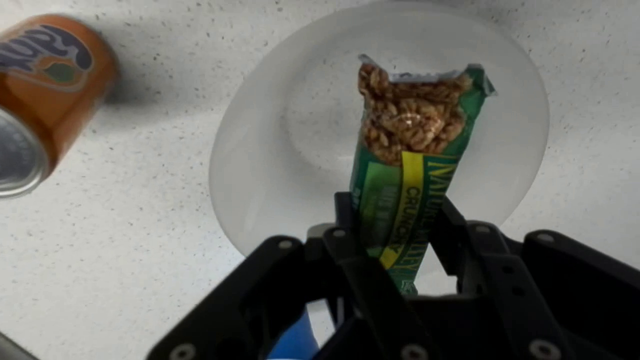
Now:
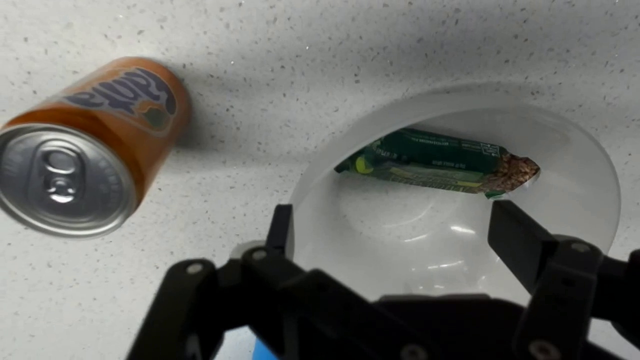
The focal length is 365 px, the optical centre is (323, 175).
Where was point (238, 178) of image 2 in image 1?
[185, 128]
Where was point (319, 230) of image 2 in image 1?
[273, 169]
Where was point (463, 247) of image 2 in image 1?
hidden
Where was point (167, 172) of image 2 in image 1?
[112, 131]
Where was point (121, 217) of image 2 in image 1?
[38, 173]
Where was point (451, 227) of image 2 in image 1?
hidden
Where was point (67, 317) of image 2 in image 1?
[62, 279]
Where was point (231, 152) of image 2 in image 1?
[170, 102]
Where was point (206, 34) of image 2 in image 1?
out of view
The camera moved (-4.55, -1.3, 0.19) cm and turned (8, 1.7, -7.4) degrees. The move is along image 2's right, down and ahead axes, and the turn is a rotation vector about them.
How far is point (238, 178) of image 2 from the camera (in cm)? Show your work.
Match in image 1: (185, 128)
Lens distortion: small
Corrected for the turn = (185, 128) rotated by (-8, -1.7, 7.4) degrees = (178, 161)
Parallax in x = 178 - 238 = -60 px
Pixels from centre = 178 - 323 = -145 px
Depth = (focal length * move right - pixels from centre * move ahead) / parallax = (365 * (-4.55) - (-145) * 0.19) / (-60) = (-1660.75 - (-27.55)) / (-60) = -1633.2 / (-60) = 27.2 cm
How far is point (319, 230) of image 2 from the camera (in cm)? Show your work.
Match in image 1: (273, 169)
Lens distortion: small
Corrected for the turn = (273, 169) rotated by (-8, -1.7, 7.4) degrees = (259, 213)
Parallax in x = 259 - 319 = -60 px
Pixels from centre = 259 - 323 = -64 px
Depth = (focal length * move right - pixels from centre * move ahead) / parallax = (365 * (-4.55) - (-64) * 0.19) / (-60) = (-1660.75 - (-12.16)) / (-60) = -1648.59 / (-60) = 27.5 cm
